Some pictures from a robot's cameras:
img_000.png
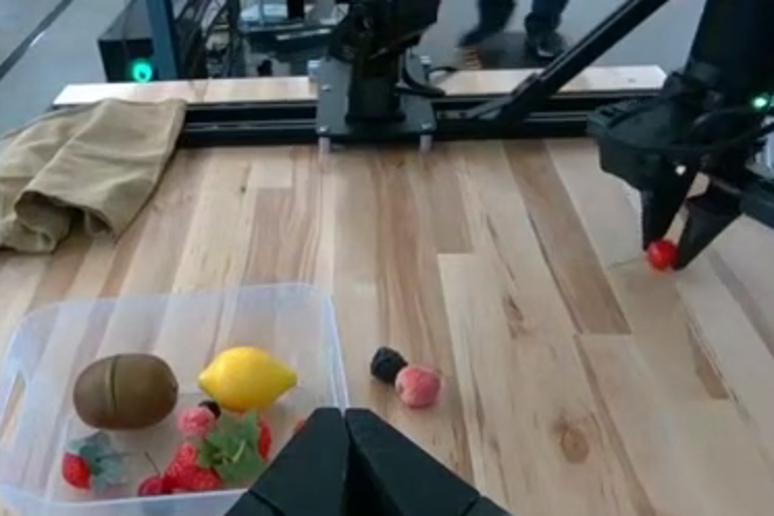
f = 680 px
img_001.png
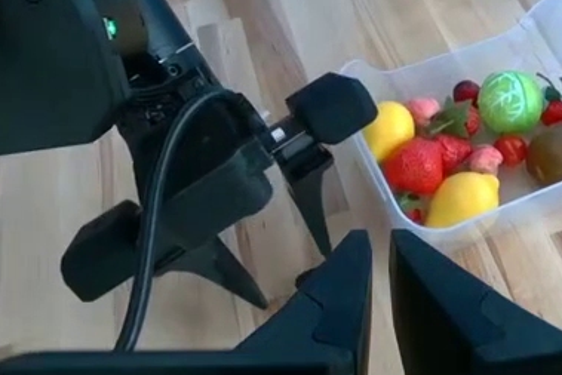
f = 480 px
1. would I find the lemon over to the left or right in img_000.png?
left
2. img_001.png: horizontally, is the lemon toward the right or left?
right
